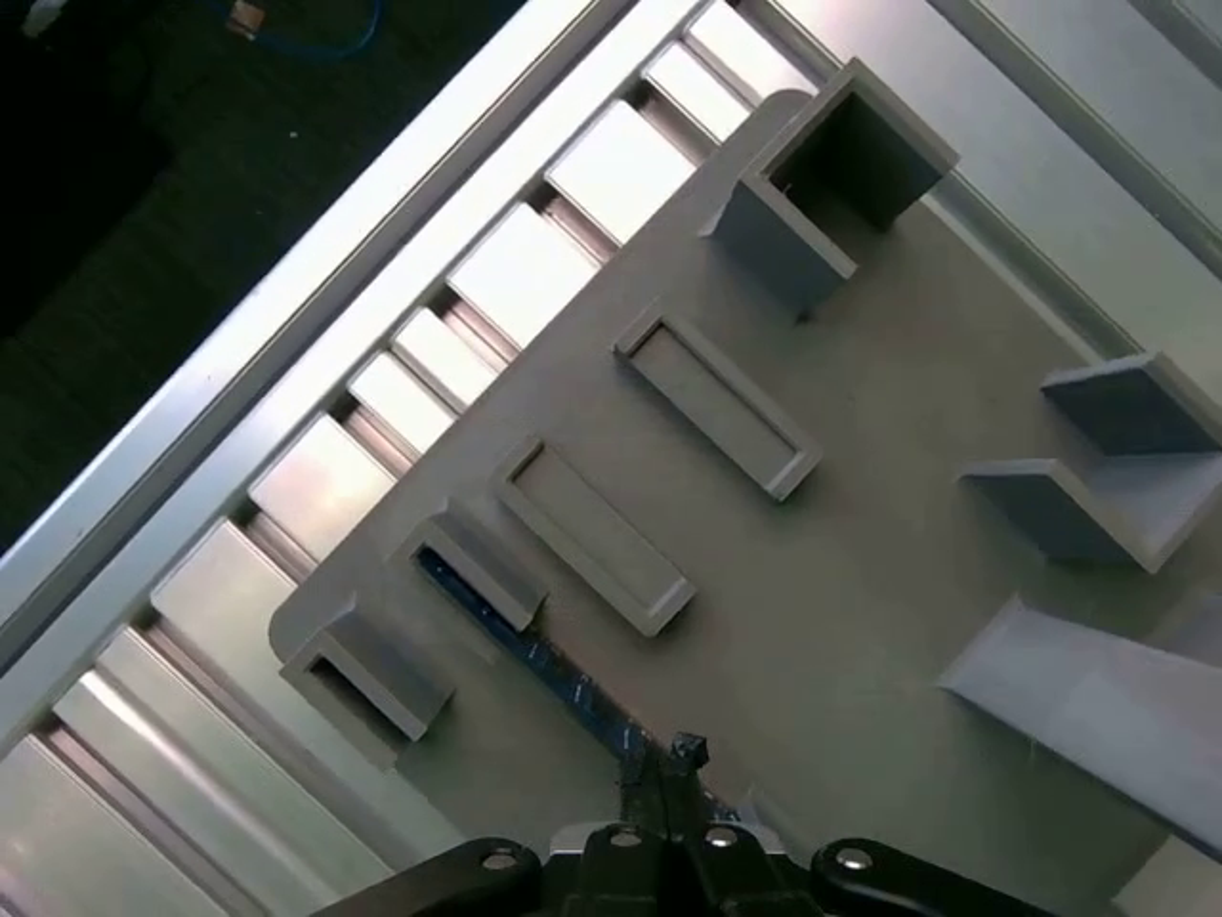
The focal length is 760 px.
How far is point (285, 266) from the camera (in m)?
0.205
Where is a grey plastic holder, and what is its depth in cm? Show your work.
Position in the image: (663, 348)
Endpoints: (636, 324), (804, 477)
Size in pixels = √((804 - 636)² + (477 - 324)²) = 227 px
Actual size ≈ 5.7 cm
Depth = focal length × actual size / size in pixels = 760 × 5.7 / 227 = 19.1 cm
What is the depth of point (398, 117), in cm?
102.9
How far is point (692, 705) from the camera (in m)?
0.200
